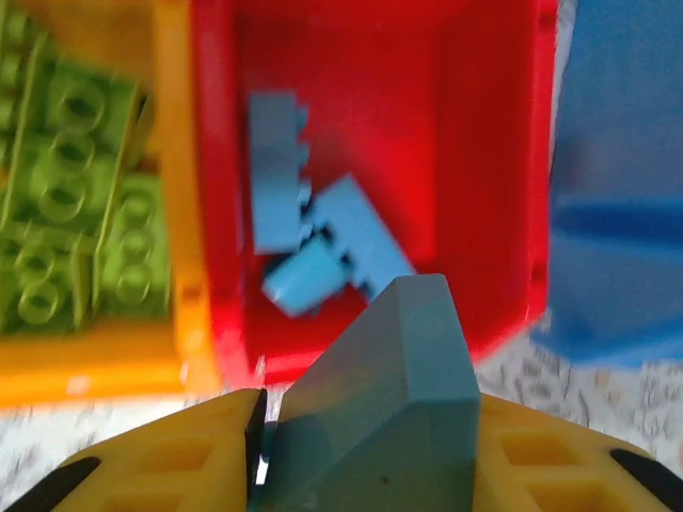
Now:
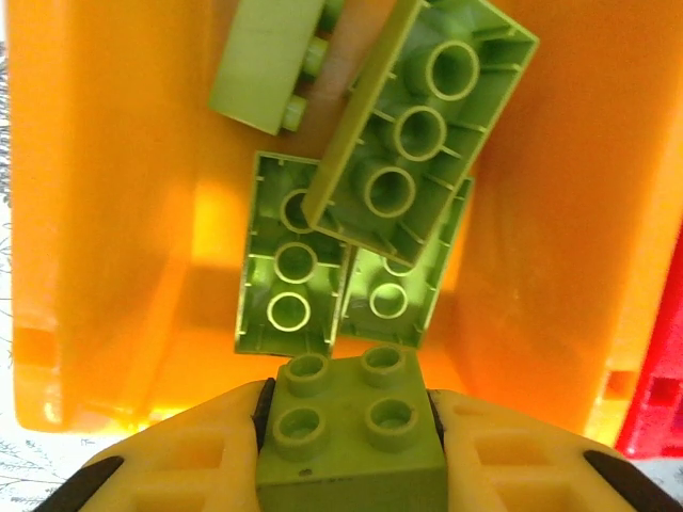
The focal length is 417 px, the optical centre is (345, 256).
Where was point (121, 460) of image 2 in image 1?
on the gripper
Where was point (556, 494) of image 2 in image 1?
on the gripper
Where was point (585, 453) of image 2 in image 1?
on the gripper
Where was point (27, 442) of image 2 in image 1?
out of view
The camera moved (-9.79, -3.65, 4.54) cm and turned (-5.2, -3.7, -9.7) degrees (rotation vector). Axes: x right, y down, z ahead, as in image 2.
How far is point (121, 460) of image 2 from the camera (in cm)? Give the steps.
In image 1: it moves with the camera, so can't triangulate
Depth ≈ 6.2 cm
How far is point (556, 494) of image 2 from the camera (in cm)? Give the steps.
In image 1: it moves with the camera, so can't triangulate
Depth ≈ 5.7 cm
